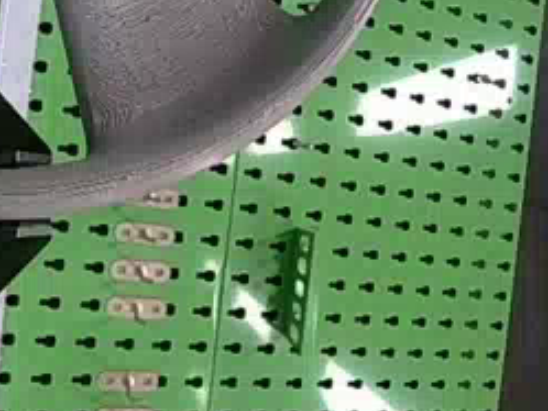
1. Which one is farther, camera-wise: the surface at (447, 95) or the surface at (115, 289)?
The surface at (447, 95)
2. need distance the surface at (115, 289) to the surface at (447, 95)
22.8 inches
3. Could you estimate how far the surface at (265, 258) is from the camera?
26.9 inches
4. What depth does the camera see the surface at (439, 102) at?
30.2 inches
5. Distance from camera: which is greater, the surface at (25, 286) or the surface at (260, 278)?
The surface at (260, 278)
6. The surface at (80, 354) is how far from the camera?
24.0 inches
